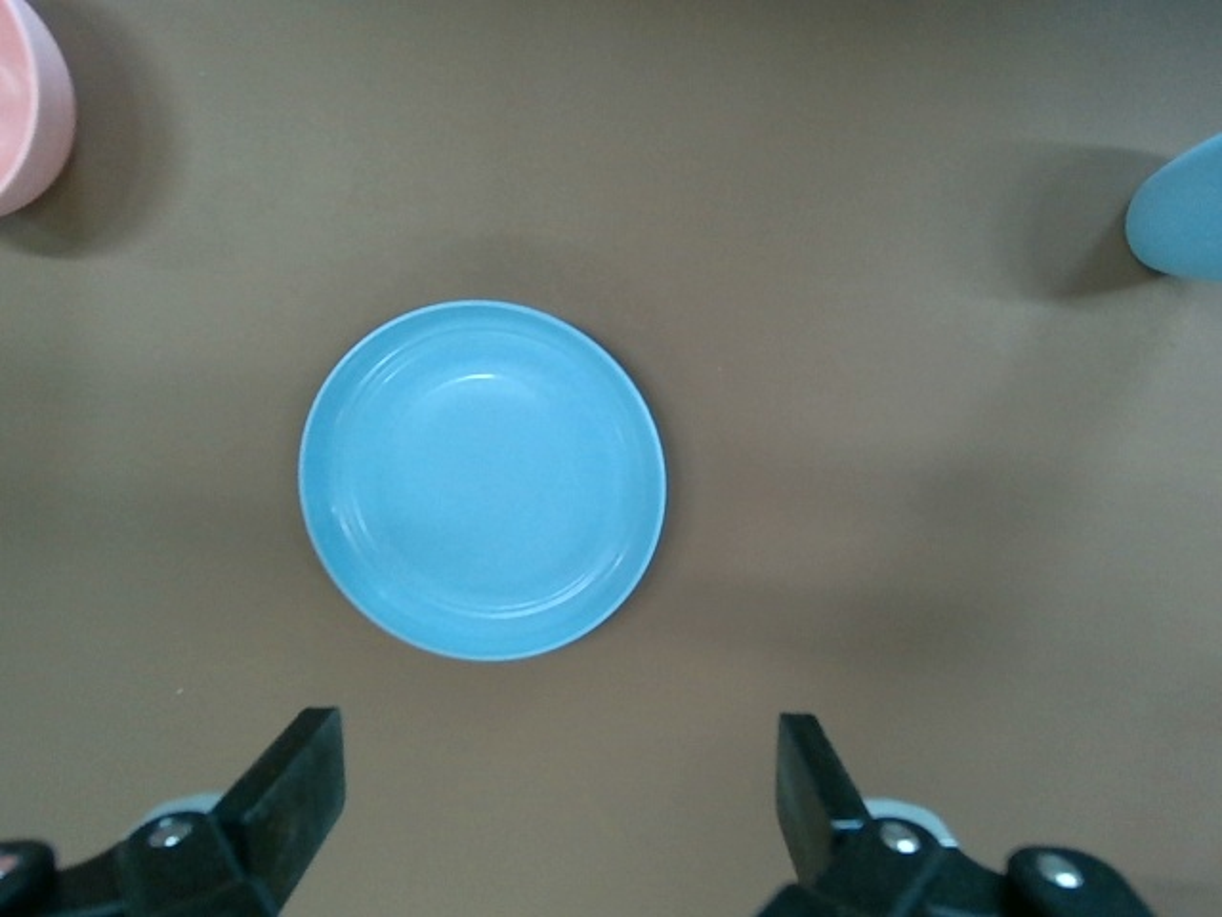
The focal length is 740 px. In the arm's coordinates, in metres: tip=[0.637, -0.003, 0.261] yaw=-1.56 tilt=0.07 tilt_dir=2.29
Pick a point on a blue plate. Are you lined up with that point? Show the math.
Blue plate: pixel (482, 480)
Where the gripper would land: (614, 497)
Offset right in the image ≈ -0.075 m
Offset up in the image ≈ 0.010 m
Image right, in the arm's axes = (cos(yaw), sin(yaw)) = (cos(-1.56), sin(-1.56)) = (0.011, -1.000)
Image up, in the arm's axes = (-sin(yaw), cos(yaw)) = (1.000, 0.011)
Move = offset right × image right + offset up × image up = -0.075 × (0.011, -1.000) + 0.010 × (1.000, 0.011) = (0.009, 0.075) m
New position = tip + move = (0.637, -0.003) + (0.009, 0.075) = (0.646, 0.072) m
Distance to move = √(0.009² + 0.075²) = 0.076 m
Lined up (within 0.02 m)? 0.076 ≥ 0.02, so no
